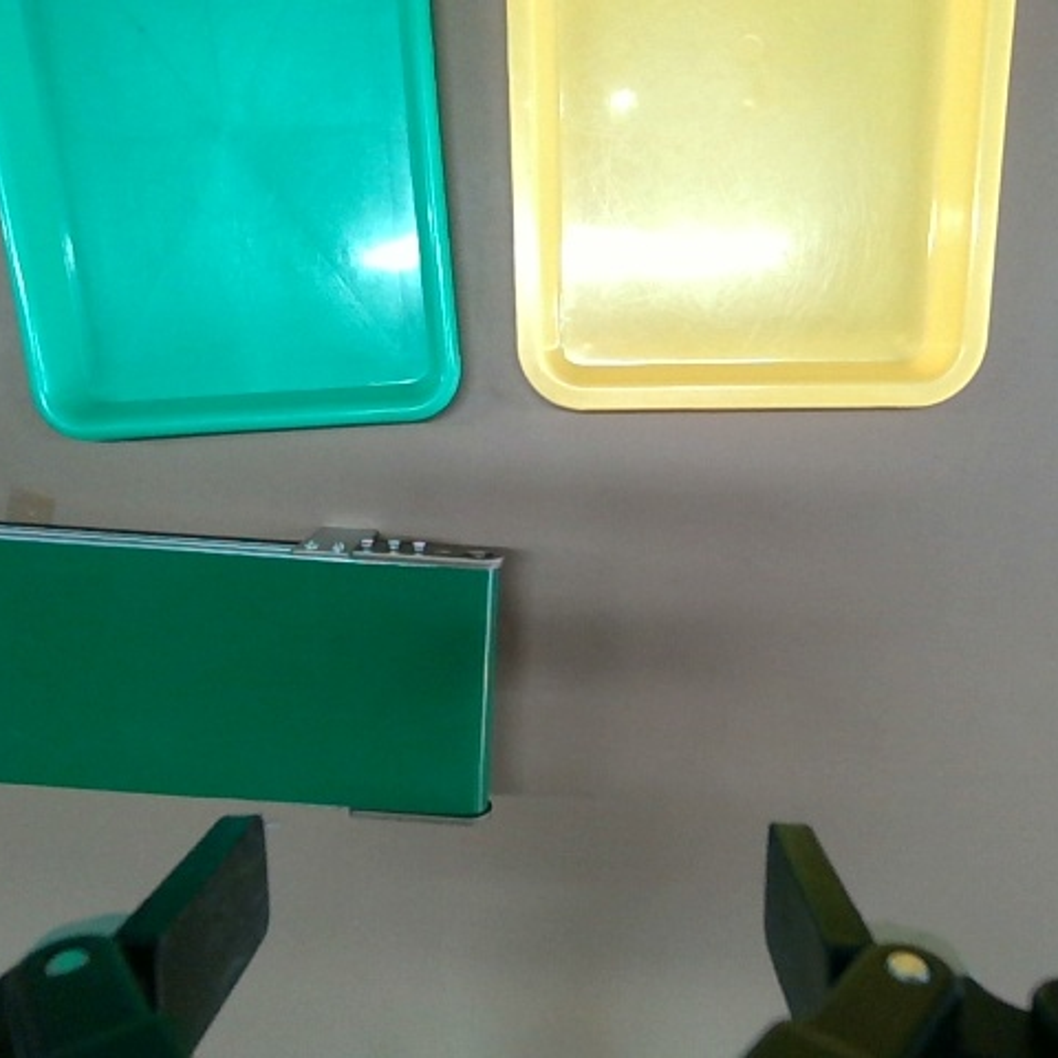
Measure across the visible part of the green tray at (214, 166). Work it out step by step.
Physical size ≈ 24.9 cm
Edge pixels: (3, 222), (443, 193)
Apparent size = √((443 - 3)² + (222 - 193)²) = 441 px
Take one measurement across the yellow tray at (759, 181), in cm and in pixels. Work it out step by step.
Physical size ≈ 26.5 cm
Edge pixels: (514, 204), (995, 204)
Apparent size = 995 - 514 = 481 px
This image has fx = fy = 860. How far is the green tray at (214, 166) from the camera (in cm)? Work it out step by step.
Distance from the camera = focal length × physical size / apparent size = 860 × 24.9 / 441 = 48.6 cm
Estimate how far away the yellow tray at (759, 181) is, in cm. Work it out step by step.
Distance from the camera = focal length × physical size / apparent size = 860 × 26.5 / 481 = 47.4 cm
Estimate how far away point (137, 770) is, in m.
0.493
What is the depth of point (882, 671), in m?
0.545
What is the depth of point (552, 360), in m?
0.495
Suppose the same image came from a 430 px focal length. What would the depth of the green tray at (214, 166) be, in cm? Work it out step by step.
Distance from the camera = focal length × physical size / apparent size = 430 × 24.9 / 441 = 24.3 cm
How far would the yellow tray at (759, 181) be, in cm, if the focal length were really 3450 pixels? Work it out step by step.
Distance from the camera = focal length × physical size / apparent size = 3450 × 26.5 / 481 = 190.1 cm
